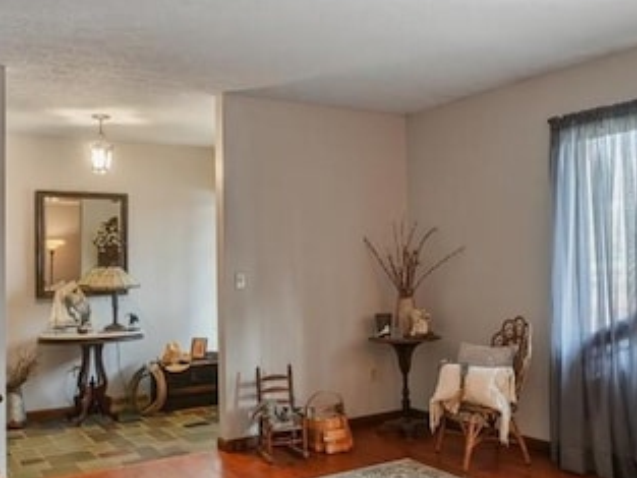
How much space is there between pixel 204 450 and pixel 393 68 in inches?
115

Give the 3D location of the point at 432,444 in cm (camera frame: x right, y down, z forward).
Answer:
(84, 151, 475)

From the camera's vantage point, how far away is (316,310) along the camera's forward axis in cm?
511

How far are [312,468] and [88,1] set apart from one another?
294 cm

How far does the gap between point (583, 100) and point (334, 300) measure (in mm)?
2237

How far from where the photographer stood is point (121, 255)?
6340 mm

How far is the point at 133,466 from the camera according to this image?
425 cm

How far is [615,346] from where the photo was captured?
3.85m

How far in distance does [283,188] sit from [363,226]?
777 millimetres

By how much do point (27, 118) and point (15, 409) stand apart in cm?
240

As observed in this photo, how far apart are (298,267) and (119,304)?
86.5 inches

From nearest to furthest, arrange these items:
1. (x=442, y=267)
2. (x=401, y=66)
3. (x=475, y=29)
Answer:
(x=475, y=29), (x=401, y=66), (x=442, y=267)

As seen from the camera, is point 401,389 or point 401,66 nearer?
point 401,66

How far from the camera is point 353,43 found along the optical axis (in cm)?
385

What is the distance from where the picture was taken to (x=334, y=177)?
5.31 meters

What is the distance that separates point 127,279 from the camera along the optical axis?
609 centimetres

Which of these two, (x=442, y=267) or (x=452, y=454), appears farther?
(x=442, y=267)

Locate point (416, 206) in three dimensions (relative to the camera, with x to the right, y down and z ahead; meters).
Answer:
(0.81, -0.25, 5.56)

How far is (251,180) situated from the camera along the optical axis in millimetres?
4899

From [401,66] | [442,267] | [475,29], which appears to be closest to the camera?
[475,29]

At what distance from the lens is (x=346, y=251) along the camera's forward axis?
17.4ft

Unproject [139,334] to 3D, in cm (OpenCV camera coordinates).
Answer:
(-161, 87, 593)

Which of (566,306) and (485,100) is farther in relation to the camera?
(485,100)
